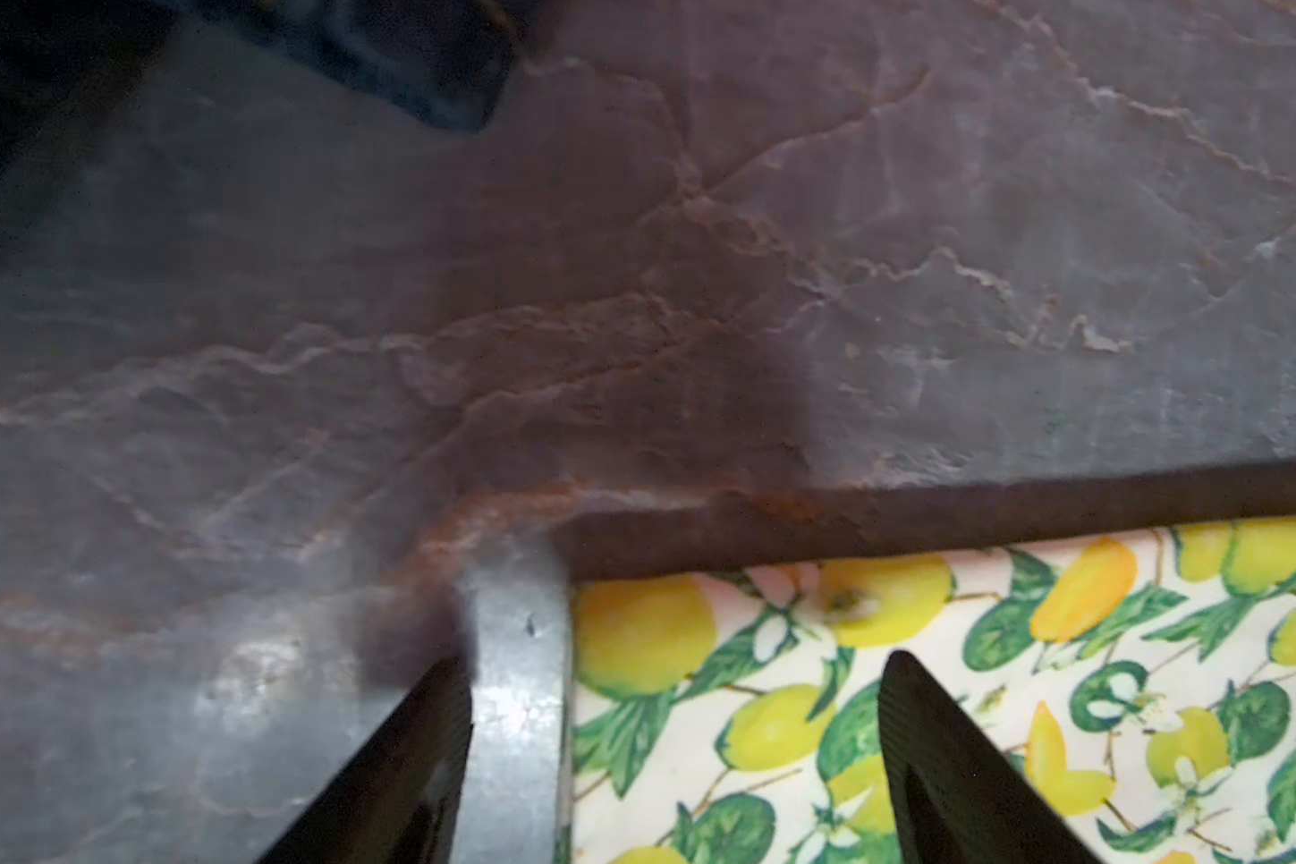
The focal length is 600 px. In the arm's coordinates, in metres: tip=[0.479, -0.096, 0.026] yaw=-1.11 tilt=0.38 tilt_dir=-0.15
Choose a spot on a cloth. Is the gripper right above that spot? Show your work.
Cloth: pixel (1256, 693)
Spot straight below the gripper: (664, 677)
Error right in the image ≈ 0.144 m
Error up in the image ≈ -0.034 m
Image right, in the arm's axes = (cos(yaw), sin(yaw)) = (cos(-1.11), sin(-1.11)) = (0.445, -0.896)
Image up, in the arm's axes = (-sin(yaw), cos(yaw)) = (0.896, 0.445)
Move = error right × image right + error up × image up = 0.144 × (0.445, -0.896) + (-0.034) × (0.896, 0.445) = (0.034, -0.144) m
New position = tip + move = (0.479, -0.096) + (0.034, -0.144) = (0.513, -0.240) m
Distance to move = √(0.034² + (-0.144)²) = 0.148 m
Lined up (within 0.02 m)? 0.148 ≥ 0.02, so no
